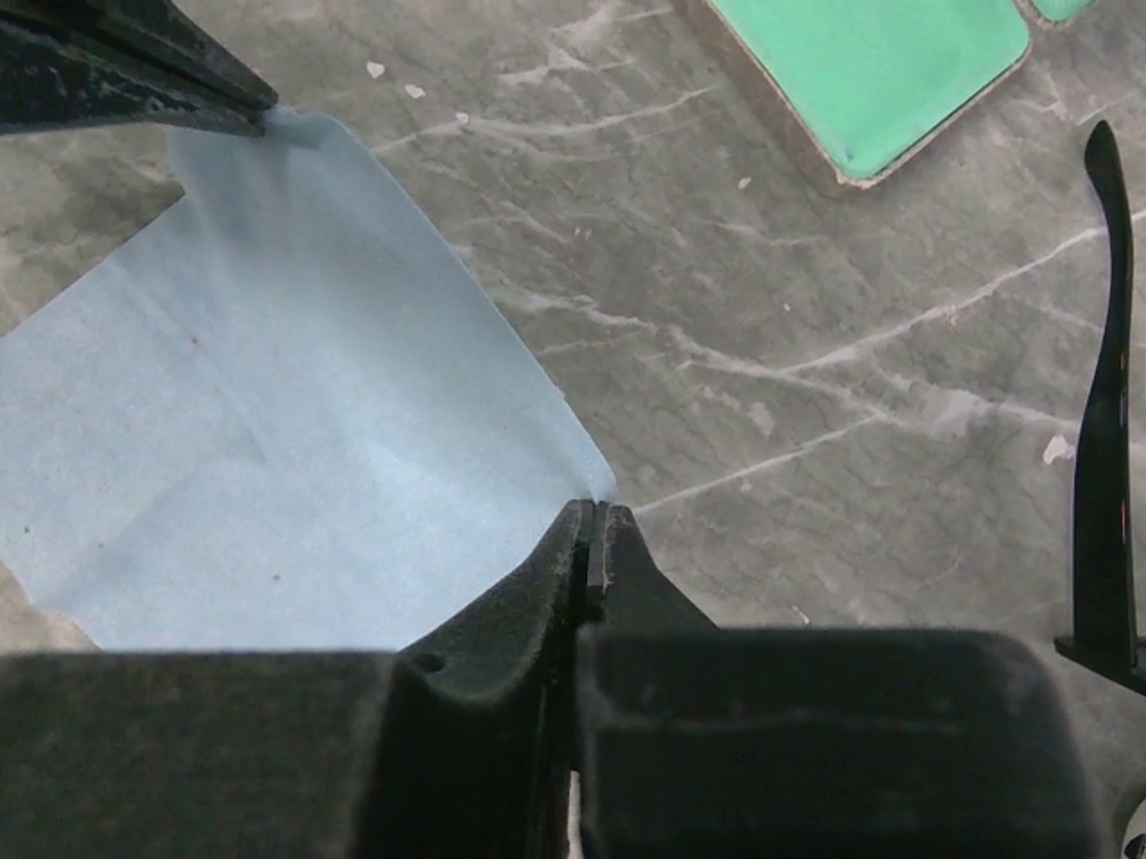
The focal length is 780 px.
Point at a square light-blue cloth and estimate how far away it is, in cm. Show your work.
Pixel: (260, 451)
Edges: (33, 601), (457, 262)
Apparent span = √((457 - 33)² + (601 - 262)²) = 543 px
Actual span ≈ 12.9 cm
Depth = focal length × actual span / apparent span = 780 × 12.9 / 543 = 18.5 cm
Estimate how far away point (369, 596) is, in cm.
19.2
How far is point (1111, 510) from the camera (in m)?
0.189
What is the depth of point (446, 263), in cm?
19.3
